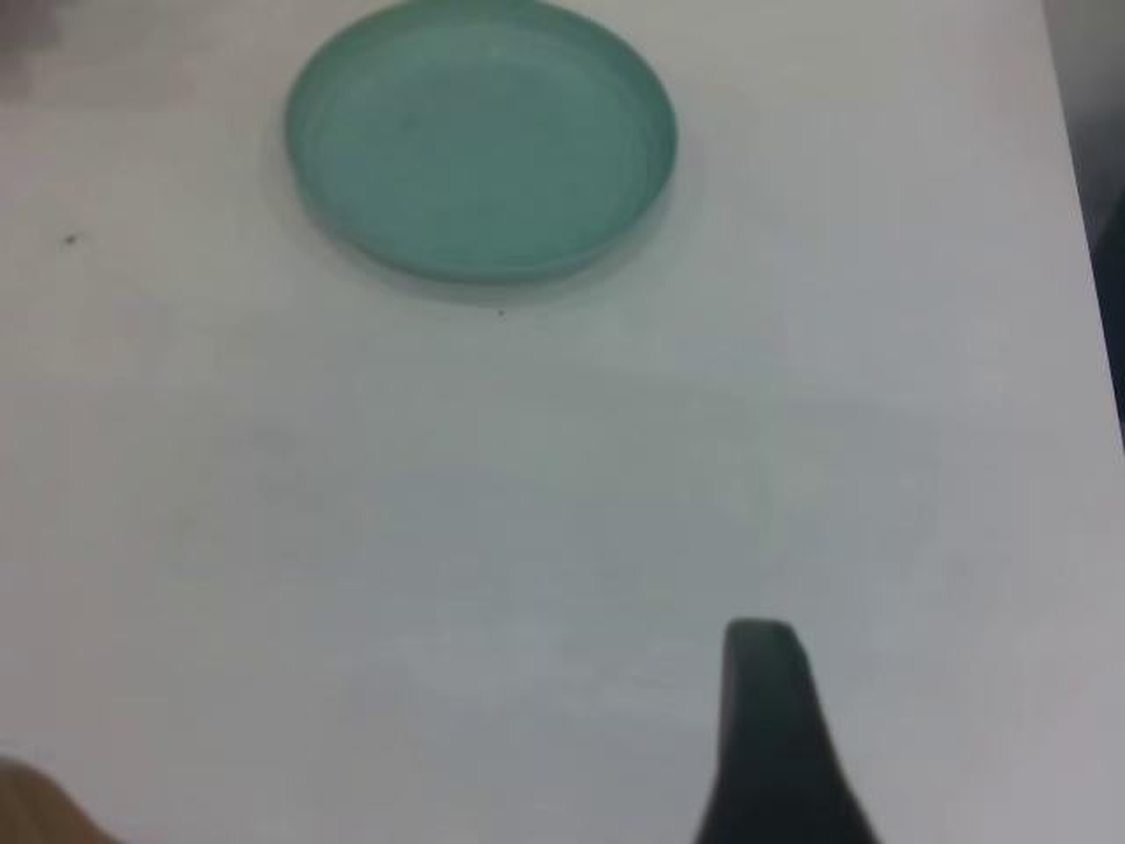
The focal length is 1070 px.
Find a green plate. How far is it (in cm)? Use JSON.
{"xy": [482, 138], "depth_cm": 57.5}
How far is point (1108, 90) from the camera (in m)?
0.875
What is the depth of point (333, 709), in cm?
42.4
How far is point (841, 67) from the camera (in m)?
0.636
